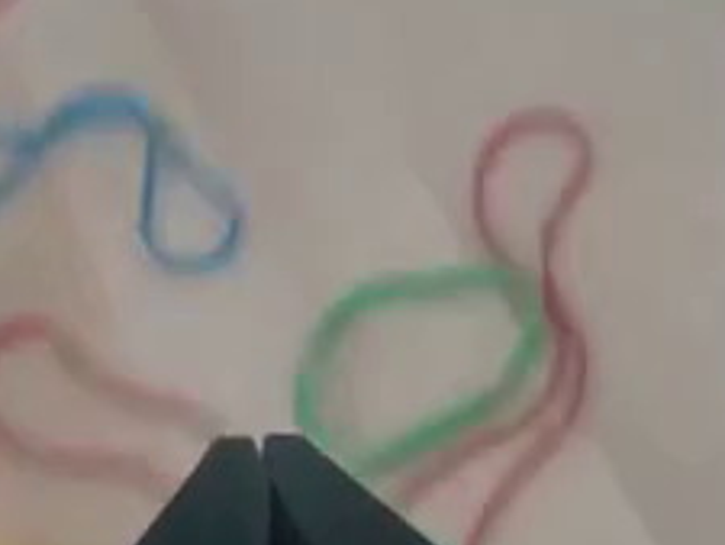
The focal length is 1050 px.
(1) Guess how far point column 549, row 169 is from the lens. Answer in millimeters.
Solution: 300 mm
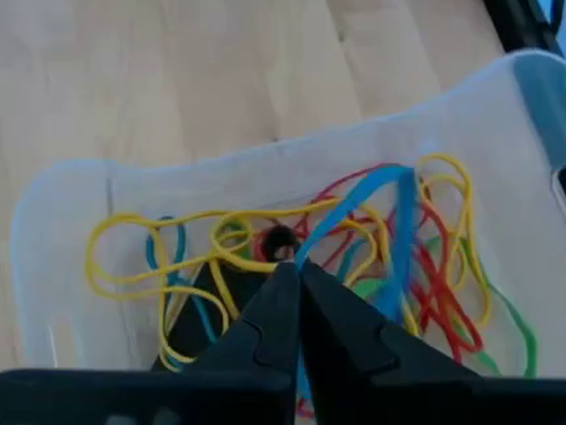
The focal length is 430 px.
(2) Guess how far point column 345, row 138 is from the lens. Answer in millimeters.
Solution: 225 mm
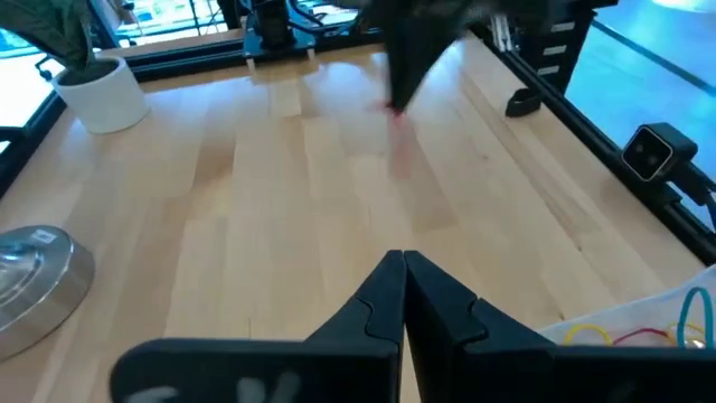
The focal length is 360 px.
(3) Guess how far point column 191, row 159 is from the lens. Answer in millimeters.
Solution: 468 mm
